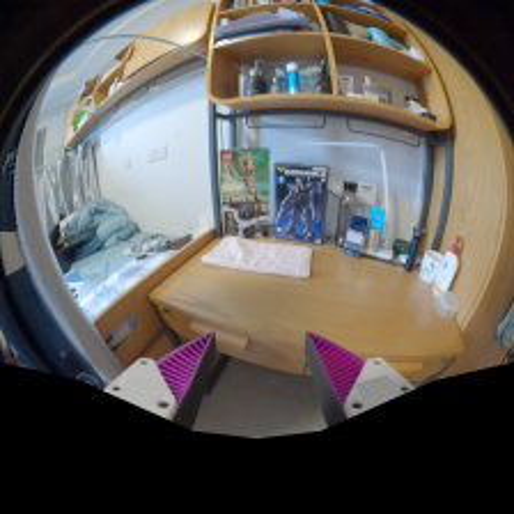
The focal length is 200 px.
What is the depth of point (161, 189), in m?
1.14
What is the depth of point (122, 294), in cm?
44.2
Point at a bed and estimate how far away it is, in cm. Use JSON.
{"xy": [104, 253], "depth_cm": 109.3}
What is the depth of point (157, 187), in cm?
114.5
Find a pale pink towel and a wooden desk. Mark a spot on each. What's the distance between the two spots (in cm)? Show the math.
Pale pink towel: at (258, 258), depth ≈ 66.3 cm
Wooden desk: at (322, 304), depth ≈ 48.1 cm
Offset in the image plane ≈ 19.8 cm
Depth offset = 66.3 - 48.1 = 18.2 cm
Total distance = sqrt(offset in the image plane^2 + depth offset^2) = sqrt(19.8^2 + 18.2^2) = 26.9 cm
